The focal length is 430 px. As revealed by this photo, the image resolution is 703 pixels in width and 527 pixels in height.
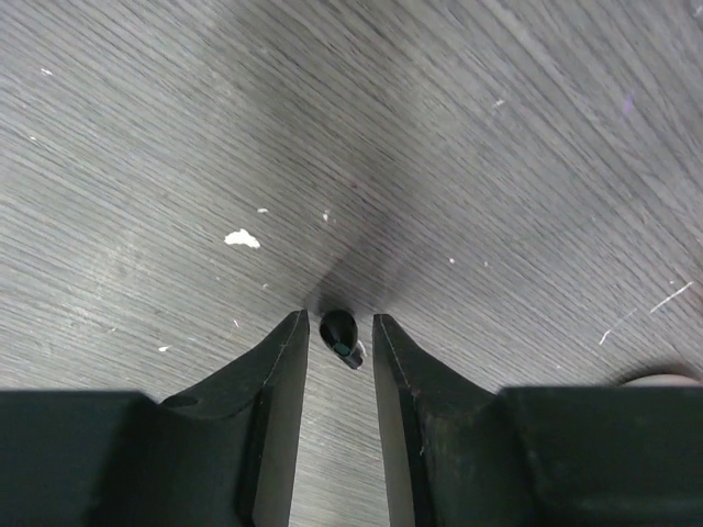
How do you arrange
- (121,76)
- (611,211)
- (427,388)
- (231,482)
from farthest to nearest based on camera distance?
(611,211)
(121,76)
(427,388)
(231,482)

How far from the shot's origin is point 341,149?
4.56 inches

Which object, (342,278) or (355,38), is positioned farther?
(342,278)

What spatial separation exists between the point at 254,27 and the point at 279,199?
45mm

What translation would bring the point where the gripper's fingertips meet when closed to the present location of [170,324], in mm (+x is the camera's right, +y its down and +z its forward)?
(-61, 3, 7)

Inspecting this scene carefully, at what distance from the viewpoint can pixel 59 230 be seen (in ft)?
0.424

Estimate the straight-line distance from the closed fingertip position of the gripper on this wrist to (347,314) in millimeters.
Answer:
5

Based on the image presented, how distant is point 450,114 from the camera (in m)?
0.111

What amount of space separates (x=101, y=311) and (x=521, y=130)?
14.7 centimetres

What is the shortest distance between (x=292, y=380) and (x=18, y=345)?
0.124 meters

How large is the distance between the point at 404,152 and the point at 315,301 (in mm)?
61

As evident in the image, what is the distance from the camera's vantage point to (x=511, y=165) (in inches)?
4.74

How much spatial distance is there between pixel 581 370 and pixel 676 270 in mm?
56

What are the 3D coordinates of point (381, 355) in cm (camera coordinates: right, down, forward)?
(0.8, 2.0, 10.1)

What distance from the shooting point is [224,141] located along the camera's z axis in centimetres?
11.3

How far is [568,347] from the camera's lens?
0.171 m

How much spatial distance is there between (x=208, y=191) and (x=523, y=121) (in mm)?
88

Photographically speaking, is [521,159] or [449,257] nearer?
[521,159]

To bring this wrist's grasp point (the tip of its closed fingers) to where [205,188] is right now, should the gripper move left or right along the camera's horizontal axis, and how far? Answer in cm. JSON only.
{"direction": "left", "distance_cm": 3.7}

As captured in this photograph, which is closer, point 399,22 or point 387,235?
point 399,22

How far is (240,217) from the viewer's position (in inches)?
5.06

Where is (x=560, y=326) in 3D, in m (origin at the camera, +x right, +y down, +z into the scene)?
(0.082, 0.022, 0.163)

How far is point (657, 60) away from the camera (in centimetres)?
10.4

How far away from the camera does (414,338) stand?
165 millimetres

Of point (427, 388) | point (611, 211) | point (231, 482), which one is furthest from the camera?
point (611, 211)

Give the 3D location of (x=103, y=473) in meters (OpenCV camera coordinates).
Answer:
(-0.017, 0.015, 0.031)

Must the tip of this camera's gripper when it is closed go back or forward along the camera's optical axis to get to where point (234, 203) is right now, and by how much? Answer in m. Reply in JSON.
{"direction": "back", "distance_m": 0.024}
